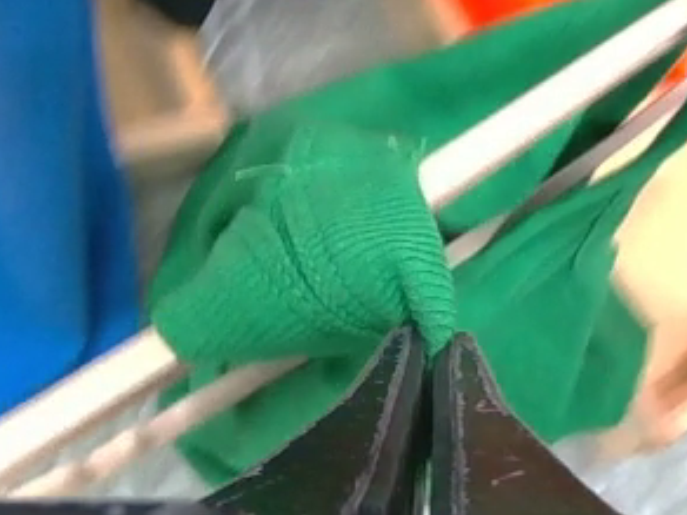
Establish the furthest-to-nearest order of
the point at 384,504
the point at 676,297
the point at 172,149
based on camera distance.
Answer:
1. the point at 676,297
2. the point at 172,149
3. the point at 384,504

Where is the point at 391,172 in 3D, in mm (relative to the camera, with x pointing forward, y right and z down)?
(161, 9, -15)

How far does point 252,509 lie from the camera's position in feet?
0.26

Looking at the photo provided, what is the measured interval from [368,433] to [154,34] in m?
0.41

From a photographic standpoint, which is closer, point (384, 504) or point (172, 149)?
point (384, 504)

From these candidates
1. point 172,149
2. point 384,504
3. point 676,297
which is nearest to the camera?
point 384,504

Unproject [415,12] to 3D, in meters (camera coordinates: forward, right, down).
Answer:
(0.575, 0.046, -0.154)

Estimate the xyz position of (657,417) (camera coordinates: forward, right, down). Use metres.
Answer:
(0.528, 0.186, 0.095)

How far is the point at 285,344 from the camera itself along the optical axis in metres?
0.16

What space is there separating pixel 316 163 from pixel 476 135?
0.103 feet

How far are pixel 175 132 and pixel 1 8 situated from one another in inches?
8.35

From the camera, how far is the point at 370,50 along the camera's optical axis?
0.59 m

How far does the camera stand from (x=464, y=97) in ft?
0.73

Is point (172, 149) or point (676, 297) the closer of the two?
point (172, 149)

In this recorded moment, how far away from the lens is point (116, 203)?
444 mm

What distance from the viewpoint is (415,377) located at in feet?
0.39

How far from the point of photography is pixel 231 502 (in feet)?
0.27

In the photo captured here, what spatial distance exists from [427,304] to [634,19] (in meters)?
0.10

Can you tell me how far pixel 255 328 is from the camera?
0.514 ft

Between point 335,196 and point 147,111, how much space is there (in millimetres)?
349

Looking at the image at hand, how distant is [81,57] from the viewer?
0.936 ft

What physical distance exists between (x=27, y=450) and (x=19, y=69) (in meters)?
0.15
